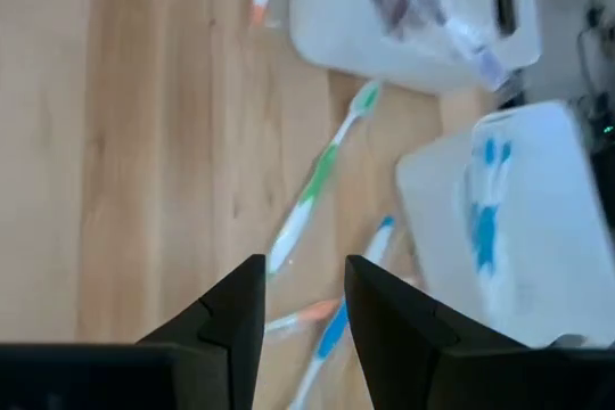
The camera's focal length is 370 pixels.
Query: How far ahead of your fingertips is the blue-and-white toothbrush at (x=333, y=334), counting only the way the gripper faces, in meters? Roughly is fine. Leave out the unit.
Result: 0.12
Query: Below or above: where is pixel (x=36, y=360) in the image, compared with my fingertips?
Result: below
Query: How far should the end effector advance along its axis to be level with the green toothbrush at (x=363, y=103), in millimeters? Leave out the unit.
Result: 225
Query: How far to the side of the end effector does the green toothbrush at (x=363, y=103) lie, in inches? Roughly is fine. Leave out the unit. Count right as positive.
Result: 3
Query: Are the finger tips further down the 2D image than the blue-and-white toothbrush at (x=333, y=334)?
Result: no
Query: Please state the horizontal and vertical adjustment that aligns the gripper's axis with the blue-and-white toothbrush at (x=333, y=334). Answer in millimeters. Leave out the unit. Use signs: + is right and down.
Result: (34, 119)
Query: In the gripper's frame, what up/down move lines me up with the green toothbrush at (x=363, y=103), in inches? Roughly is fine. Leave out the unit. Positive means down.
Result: -1
